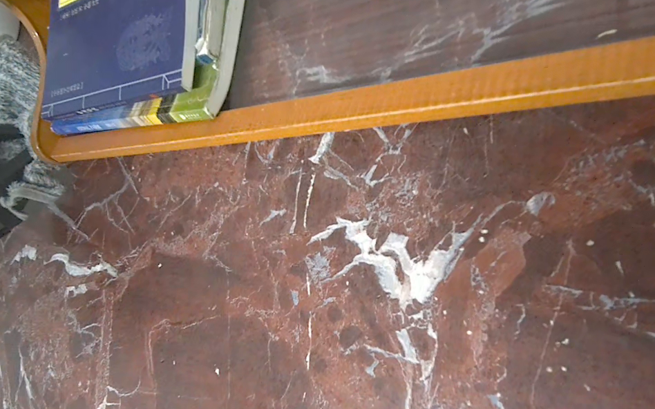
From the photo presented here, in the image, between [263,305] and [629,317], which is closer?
[629,317]

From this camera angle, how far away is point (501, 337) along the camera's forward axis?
0.679ft

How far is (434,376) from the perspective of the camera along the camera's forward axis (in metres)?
0.22

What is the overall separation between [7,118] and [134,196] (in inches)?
8.80

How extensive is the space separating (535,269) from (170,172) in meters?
0.28

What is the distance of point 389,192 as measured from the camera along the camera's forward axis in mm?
256

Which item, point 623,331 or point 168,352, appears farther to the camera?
point 168,352

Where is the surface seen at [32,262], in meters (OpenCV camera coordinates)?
(-0.297, 0.056, 0.475)

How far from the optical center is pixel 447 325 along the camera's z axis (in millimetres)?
222

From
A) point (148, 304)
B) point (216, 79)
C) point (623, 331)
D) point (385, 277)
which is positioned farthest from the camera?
point (148, 304)

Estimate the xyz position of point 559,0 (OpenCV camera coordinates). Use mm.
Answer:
(108, -88, 224)

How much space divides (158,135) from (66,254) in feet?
0.58

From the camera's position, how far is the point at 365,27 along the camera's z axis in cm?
28.7

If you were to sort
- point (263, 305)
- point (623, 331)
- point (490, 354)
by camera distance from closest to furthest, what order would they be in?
point (623, 331)
point (490, 354)
point (263, 305)

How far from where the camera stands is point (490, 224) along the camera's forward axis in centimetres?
22.1

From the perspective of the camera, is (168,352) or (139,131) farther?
(139,131)

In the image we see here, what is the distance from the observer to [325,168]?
28.5cm

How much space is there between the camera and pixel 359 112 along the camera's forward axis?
0.25 metres

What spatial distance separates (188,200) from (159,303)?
0.08m

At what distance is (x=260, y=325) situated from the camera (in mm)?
289

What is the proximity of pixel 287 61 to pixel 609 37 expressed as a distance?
0.614 ft

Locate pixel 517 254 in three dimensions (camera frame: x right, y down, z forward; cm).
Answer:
(8.7, 2.2, 21.1)

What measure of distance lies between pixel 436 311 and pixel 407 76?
12.1 cm
